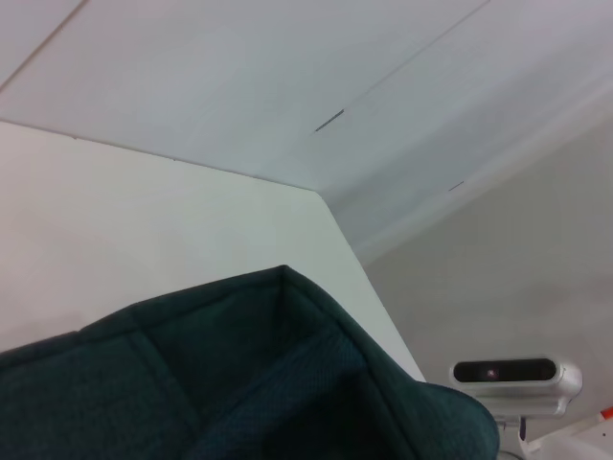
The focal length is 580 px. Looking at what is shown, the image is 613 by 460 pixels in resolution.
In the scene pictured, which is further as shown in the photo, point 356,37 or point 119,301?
point 356,37

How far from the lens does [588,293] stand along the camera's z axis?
147.8cm

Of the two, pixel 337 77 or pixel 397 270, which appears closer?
pixel 337 77

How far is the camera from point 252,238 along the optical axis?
66.7 centimetres

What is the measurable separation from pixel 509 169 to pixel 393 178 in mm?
492

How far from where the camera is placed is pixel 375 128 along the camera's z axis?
803 mm

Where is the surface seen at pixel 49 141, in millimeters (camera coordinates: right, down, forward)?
(-199, -72, 467)

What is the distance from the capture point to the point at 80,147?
1.629ft

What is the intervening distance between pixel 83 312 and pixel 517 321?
1353 mm

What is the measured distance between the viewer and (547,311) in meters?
1.510

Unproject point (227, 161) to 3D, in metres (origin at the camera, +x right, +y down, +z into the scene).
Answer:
(-0.085, -0.083, 0.680)

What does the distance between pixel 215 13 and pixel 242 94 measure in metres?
0.124

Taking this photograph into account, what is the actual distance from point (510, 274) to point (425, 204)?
349mm

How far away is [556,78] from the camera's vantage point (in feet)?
3.146

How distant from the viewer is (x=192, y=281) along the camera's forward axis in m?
0.519

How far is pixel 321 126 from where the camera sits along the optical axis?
2.325 ft

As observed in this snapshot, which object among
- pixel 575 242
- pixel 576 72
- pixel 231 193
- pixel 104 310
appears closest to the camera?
pixel 104 310

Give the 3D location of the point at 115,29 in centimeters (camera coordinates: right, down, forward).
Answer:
(-12.7, -13.9, 40.4)

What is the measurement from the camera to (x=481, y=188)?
1473 mm

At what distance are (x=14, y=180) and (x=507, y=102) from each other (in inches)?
30.85

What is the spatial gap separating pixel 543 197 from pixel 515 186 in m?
0.072

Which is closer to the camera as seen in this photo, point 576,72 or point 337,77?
point 337,77

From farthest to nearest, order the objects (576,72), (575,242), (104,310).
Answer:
(575,242), (576,72), (104,310)
